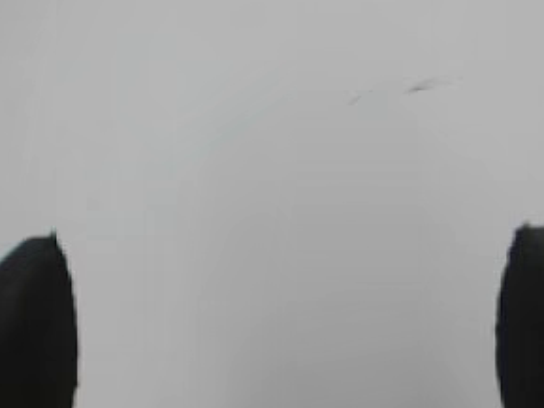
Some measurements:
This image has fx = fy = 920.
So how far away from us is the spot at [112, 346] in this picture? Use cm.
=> 34.1cm
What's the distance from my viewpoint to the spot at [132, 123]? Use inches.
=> 15.1in
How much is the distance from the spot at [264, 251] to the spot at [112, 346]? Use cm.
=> 6.6cm
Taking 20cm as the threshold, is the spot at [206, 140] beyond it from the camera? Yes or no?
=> yes
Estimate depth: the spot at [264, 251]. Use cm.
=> 35.7cm
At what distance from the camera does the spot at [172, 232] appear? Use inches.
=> 14.2in
